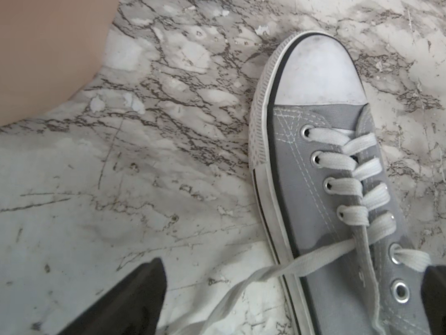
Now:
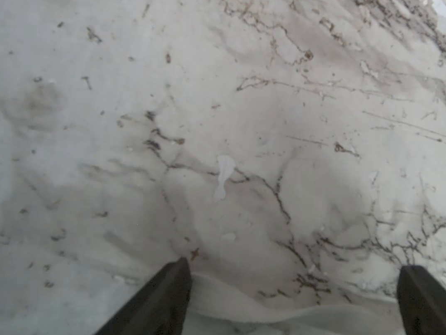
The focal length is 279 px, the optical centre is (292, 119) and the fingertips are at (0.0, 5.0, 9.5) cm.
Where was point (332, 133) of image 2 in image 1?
[204, 272]
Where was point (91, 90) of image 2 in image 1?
out of view
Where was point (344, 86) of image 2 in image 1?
[207, 231]
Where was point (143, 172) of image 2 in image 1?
out of view
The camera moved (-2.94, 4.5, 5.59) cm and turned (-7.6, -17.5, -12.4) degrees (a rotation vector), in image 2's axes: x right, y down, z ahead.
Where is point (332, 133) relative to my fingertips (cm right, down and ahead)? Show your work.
In image 1: (204, 272)
Lens distortion: small, but non-square pixels can throw off triangulation
Depth by eye: about 11.7 cm
Right of the camera = (x - centre x) * depth / focal length = (332 - 292) * 11.7 / 279 = 1.7 cm
Down from the camera = (y - centre y) * depth / focal length = (133 - 119) * 11.7 / 279 = 0.6 cm
From the fingertips = (right, down, depth) - fingertips = (1.7, 0.6, 11.7) - (0.0, 5.0, 9.5) = (1.7, -4.4, 2.2) cm
Would closing now pinch that exact spot? no
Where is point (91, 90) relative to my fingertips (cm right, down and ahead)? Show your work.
In image 1: out of view, so can't triangulate
Depth by eye: about 9.9 cm
Right of the camera = (x - centre x) * depth / focal length = (91 - 292) * 9.9 / 279 = -7.1 cm
Down from the camera = (y - centre y) * depth / focal length = (90 - 119) * 9.9 / 279 = -1.0 cm
From the fingertips = (right, down, depth) - fingertips = (-7.1, -1.0, 9.9) - (0.0, 5.0, 9.5) = (-7.1, -6.0, 0.4) cm
Would closing now pinch that exact spot? no
